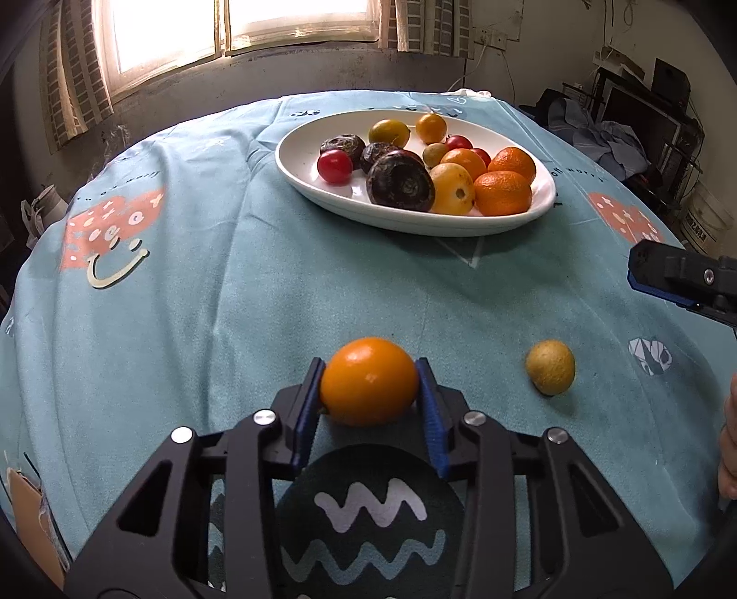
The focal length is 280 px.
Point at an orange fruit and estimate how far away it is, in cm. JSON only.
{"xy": [370, 380], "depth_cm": 9.4}
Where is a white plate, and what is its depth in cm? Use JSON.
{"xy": [323, 194], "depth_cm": 16.1}
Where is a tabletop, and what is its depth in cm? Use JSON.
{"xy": [231, 300], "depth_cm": 14.9}
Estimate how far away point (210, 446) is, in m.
0.068
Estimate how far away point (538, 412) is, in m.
0.111
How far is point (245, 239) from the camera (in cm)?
18.2
